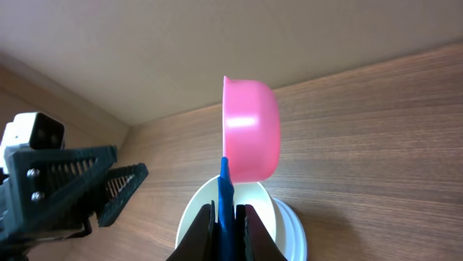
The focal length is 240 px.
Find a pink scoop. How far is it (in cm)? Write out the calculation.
Location: (249, 105)
Edges: (251, 80), (251, 181)
Size in pixels = 181 − 80 = 101 px
Real size ≈ 5.9 cm
Depth = focal length × real size / size in pixels = 240 × 5.9 / 101 = 14.0 cm
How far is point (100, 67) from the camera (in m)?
0.671
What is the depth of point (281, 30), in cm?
40.4
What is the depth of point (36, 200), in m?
0.174
